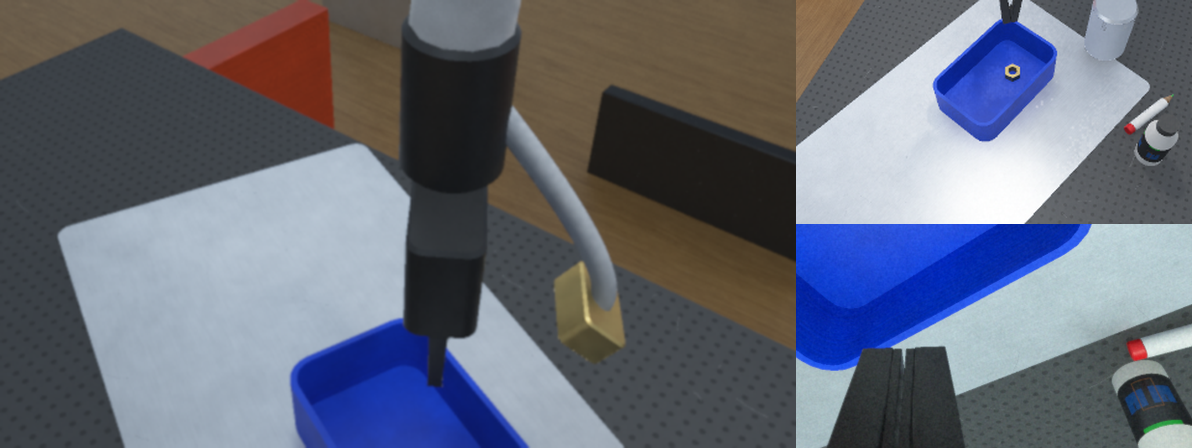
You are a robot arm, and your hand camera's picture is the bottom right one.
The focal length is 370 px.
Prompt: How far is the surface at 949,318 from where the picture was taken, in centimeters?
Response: It's about 29.6 centimeters away.

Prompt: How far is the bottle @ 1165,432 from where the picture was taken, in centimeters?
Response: It's about 30.7 centimeters away.

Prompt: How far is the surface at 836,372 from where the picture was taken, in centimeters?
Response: It's about 33.0 centimeters away.

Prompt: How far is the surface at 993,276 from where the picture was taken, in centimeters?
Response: It's about 20.4 centimeters away.

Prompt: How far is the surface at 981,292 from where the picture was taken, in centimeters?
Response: It's about 20.4 centimeters away.

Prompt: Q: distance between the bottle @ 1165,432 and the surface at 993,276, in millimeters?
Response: Around 192 millimeters, point to point.

